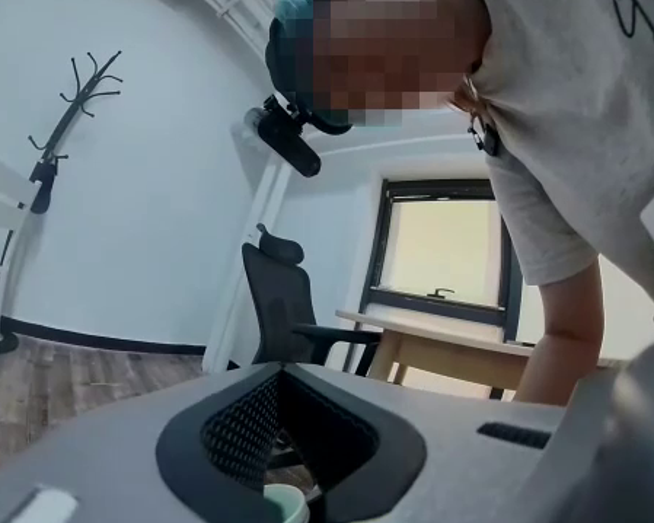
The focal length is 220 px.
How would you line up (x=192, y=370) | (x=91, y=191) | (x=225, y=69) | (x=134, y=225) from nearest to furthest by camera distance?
(x=91, y=191)
(x=134, y=225)
(x=192, y=370)
(x=225, y=69)

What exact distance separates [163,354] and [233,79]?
2.48 metres

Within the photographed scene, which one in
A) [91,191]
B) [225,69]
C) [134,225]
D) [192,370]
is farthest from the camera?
[225,69]

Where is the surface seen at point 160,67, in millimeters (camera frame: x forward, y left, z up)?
(1003, 1143, 1452)

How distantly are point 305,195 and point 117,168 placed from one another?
1392mm

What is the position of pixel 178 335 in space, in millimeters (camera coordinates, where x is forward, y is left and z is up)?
(1437, 1135, -599)

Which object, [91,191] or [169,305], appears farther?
[169,305]

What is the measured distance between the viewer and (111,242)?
98.5 centimetres

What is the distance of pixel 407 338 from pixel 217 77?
228.1cm

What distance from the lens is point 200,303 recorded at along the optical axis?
1.58m

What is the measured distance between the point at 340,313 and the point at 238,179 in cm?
176.3

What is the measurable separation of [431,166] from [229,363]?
204.6cm

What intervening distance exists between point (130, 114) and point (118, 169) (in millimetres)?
403

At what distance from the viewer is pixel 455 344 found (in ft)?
1.35

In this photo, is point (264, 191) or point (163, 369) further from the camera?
point (264, 191)

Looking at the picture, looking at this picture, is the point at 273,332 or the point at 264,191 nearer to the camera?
the point at 273,332

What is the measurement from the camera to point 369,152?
5.215 feet

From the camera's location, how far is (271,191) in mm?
1614

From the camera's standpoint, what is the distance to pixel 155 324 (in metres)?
1.28

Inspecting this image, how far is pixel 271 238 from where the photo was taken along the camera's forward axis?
3.695 ft

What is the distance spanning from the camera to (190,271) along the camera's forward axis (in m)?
1.49

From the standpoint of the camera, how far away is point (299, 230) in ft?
5.51

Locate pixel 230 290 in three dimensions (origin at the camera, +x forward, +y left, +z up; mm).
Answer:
(1538, 709, -223)
